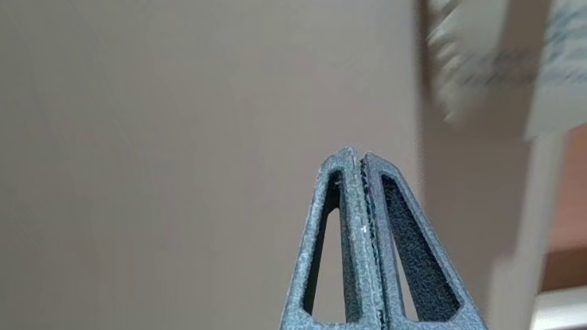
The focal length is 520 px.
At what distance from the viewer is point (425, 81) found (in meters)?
0.322

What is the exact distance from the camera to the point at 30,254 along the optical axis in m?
0.365

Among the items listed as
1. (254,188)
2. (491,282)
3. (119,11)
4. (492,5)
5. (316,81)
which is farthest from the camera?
(491,282)

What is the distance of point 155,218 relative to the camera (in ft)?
1.180

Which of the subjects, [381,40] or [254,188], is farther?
[254,188]

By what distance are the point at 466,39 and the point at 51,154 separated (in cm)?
25.0

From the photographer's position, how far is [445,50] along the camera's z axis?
264 mm

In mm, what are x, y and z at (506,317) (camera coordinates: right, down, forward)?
(199, 142, 468)

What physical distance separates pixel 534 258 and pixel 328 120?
9.18 inches

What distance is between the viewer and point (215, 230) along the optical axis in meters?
0.371

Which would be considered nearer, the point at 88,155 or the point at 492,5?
the point at 492,5

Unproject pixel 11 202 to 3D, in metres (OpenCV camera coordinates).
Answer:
(-0.181, 0.024, 0.340)

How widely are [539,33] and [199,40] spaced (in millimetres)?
178

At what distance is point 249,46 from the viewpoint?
11.84 inches

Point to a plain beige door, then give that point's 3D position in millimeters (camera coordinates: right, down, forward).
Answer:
(82, 94), at (-121, -40, 305)

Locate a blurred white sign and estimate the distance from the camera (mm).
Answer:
(522, 44), 255 mm

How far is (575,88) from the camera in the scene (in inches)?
10.32

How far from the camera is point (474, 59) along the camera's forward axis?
10.35 inches

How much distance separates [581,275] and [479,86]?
523 millimetres
